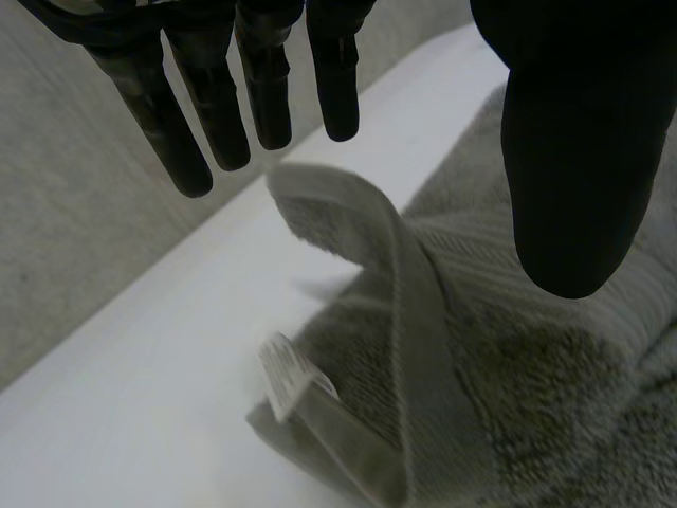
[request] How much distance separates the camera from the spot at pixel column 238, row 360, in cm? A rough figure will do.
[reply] Depth: 30 cm.
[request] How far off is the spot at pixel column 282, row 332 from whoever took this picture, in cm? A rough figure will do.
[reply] It's roughly 30 cm from the lens.
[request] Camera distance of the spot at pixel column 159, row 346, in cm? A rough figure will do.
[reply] Estimated at 39 cm.
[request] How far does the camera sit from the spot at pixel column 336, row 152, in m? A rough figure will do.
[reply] Somewhere near 0.58 m.
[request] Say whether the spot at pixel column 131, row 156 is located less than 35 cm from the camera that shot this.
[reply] No
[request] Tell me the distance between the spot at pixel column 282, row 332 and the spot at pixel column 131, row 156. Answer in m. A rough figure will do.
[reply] Best guess: 0.47 m.
